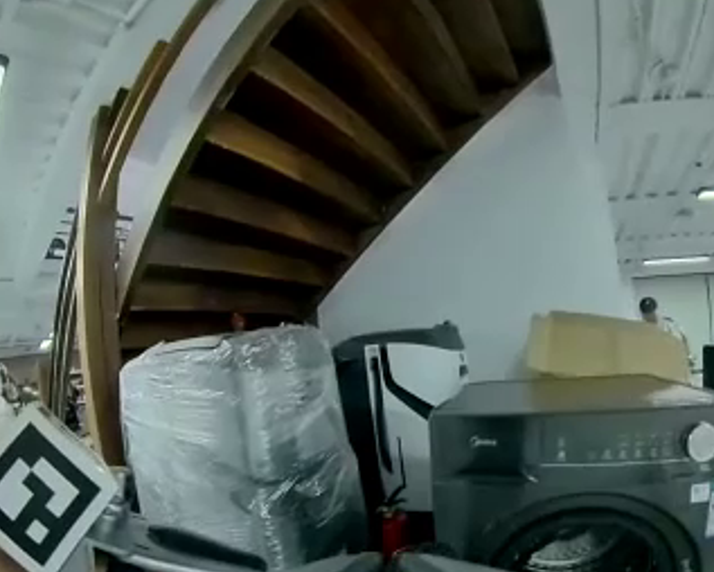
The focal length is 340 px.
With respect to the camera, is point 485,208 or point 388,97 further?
point 485,208

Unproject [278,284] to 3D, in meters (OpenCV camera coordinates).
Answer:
(-0.483, -0.015, 2.118)

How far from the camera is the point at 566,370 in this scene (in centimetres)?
94.6

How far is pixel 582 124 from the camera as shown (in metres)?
1.920

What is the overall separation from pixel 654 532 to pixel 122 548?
731 mm

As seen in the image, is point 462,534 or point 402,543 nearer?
point 462,534

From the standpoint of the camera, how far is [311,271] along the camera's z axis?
2.114 metres

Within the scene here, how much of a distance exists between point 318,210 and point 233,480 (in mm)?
1405

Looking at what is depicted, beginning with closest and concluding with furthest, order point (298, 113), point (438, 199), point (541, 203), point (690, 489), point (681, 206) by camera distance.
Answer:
point (690, 489) → point (298, 113) → point (541, 203) → point (438, 199) → point (681, 206)

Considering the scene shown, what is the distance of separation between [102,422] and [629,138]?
3843 millimetres

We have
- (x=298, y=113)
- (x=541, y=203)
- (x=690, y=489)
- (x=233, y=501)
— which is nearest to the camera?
(x=690, y=489)

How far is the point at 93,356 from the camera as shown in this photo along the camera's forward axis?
1224 mm

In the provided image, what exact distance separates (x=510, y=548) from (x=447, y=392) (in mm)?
905

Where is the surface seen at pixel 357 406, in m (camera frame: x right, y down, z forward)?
(-0.007, 0.535, 1.456)

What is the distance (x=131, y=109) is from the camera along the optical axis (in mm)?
1246

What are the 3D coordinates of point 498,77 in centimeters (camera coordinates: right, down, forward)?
(70.1, -113.7, 167.7)

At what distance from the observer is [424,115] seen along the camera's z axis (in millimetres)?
1638

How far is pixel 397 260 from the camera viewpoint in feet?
6.581

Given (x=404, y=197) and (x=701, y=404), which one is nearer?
(x=701, y=404)

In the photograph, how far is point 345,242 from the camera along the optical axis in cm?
206.0

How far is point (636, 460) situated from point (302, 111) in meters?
1.453

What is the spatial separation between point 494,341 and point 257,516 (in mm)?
1445

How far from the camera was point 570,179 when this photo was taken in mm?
1666
